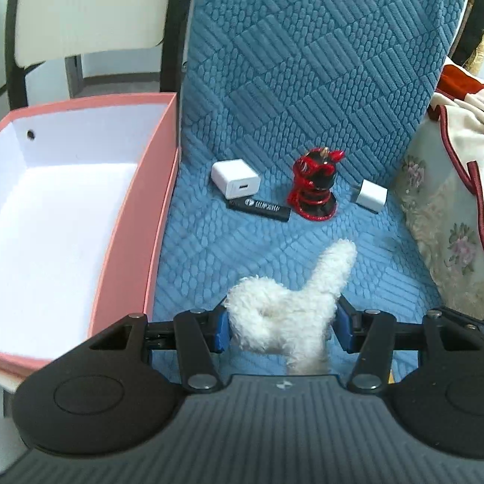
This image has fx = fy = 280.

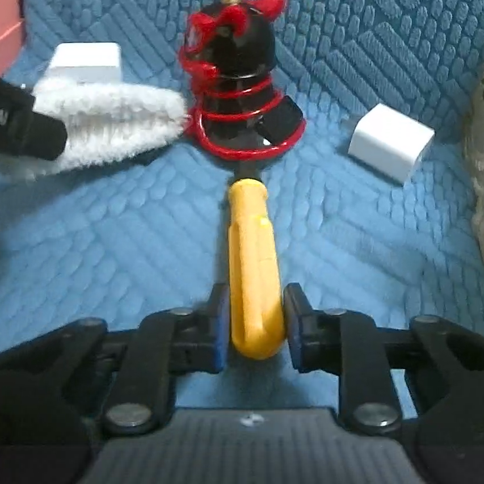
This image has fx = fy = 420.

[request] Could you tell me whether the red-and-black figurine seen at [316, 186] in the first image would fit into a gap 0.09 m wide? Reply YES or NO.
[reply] YES
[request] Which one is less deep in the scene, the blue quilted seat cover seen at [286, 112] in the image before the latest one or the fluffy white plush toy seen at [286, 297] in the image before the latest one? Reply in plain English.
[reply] That would be the fluffy white plush toy.
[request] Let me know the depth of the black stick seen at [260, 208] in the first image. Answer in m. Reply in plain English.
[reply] Its depth is about 0.360 m.
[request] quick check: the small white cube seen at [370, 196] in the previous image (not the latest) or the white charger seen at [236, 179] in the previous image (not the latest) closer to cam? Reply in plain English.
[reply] That's the white charger.
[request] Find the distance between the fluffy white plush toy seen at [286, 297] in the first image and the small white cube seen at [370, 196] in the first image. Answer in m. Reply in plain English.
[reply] Looks like 0.319 m.
